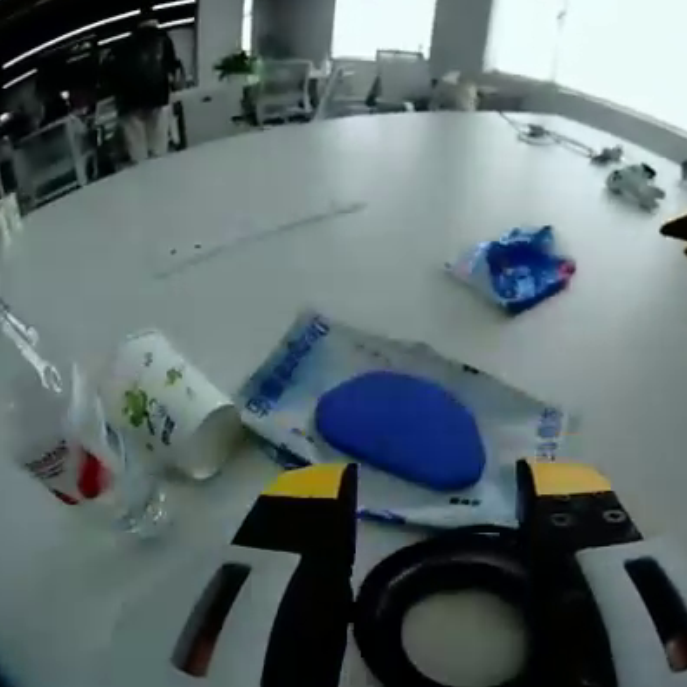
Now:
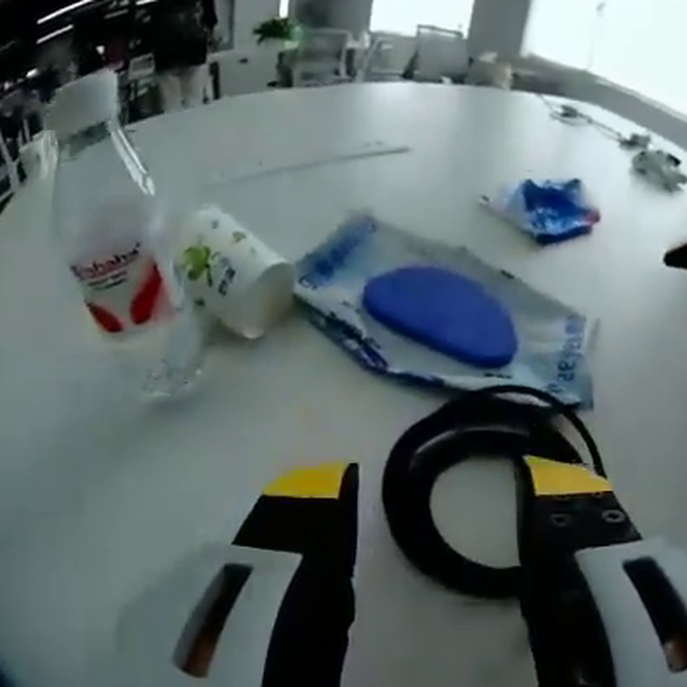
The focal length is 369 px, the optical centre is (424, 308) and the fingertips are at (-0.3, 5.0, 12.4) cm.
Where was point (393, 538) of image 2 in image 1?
[368, 669]
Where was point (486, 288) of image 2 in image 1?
[448, 390]
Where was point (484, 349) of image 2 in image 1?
[448, 471]
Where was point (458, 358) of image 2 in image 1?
[420, 484]
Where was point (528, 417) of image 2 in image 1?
[498, 545]
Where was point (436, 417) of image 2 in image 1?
[399, 555]
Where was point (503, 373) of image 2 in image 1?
[470, 498]
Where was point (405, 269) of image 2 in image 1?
[359, 378]
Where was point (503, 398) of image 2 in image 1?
[471, 534]
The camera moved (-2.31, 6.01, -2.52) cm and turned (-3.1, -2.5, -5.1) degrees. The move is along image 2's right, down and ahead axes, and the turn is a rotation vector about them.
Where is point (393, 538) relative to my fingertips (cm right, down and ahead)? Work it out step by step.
In image 1: (368, 669)
Lens distortion: too large to triangulate
Estimated depth: about 14.7 cm
Right of the camera: about -1.4 cm
Down from the camera: about 10.7 cm
Offset = (right, down, depth) - fingertips = (-1.4, 10.7, 14.7) - (-0.3, 5.0, 12.4) = (-1.1, 5.7, 2.3) cm
Would the fingertips close on that exact spot? no
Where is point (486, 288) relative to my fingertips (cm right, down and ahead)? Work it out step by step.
In image 1: (448, 390)
Lens distortion: small
Corrected for the turn = (448, 390) rotated by (3.1, 2.5, 5.1) degrees = (457, 372)
Disparity in y = 372 - 288 = 84 px
Pixels from centre = 372 - 308 = 64 px
Depth = (focal length * move down - pixels from centre * move ahead) / disparity = (369 * 6.01 - 64 * (-2.52)) / 84 = (2217.69 - (-161.28)) / 84 = 2378.97 / 84 = 28.3 cm
Right of the camera = (x - centre x) * depth / focal length = (486 - 424) * 28.3 / 369 = 4.8 cm
Down from the camera = (y - centre y) * depth / focal length = (288 - 308) * 28.3 / 369 = -1.5 cm
Offset = (right, down, depth) - fingertips = (4.8, -1.5, 28.3) - (-0.3, 5.0, 12.4) = (5.1, -6.5, 15.9) cm
Would the fingertips close on that exact spot? no
